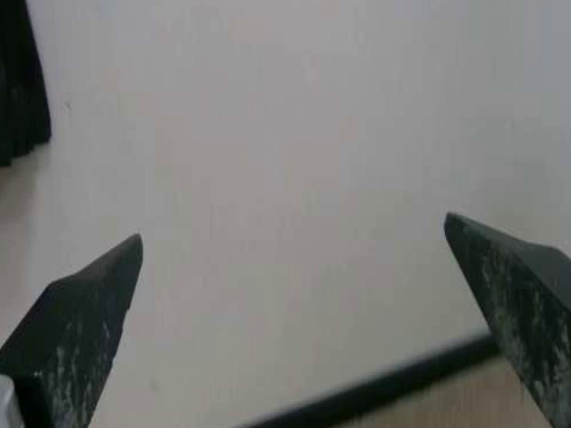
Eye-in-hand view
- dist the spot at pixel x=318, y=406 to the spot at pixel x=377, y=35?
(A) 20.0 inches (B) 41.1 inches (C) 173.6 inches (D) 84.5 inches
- A
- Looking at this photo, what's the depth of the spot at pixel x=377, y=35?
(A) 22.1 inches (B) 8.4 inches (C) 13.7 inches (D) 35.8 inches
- A
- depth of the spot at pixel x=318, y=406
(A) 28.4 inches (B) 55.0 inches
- A
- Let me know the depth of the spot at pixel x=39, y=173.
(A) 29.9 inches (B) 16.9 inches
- B
